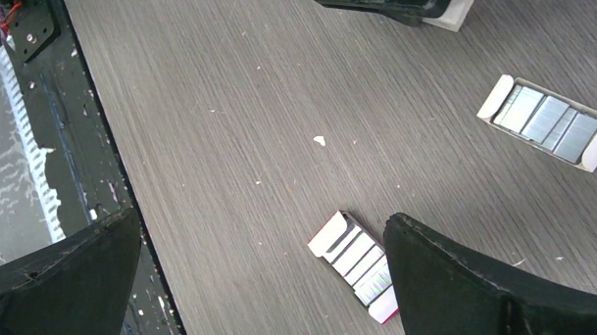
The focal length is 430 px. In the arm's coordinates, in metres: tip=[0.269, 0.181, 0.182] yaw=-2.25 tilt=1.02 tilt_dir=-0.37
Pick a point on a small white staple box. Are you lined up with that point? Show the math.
Small white staple box: at (342, 244)
Where the gripper would land if lowered vertically: (370, 212)
Error right in the picture ≈ -0.018 m
Error up in the picture ≈ -0.022 m
Picture right, in the arm's axes = (cos(yaw), sin(yaw)) = (cos(-2.25), sin(-2.25)) = (-0.628, -0.778)
Picture up, in the arm's axes = (-sin(yaw), cos(yaw)) = (0.778, -0.628)
Move = error right · picture right + error up · picture up = -0.018 · (-0.628, -0.778) + (-0.022) · (0.778, -0.628) = (-0.006, 0.028) m
New position = tip + move = (0.269, 0.181) + (-0.006, 0.028) = (0.263, 0.209) m
Distance to move = √((-0.006)² + 0.028²) = 0.029 m
Lined up (within 0.02 m)? 0.029 ≥ 0.02, so no
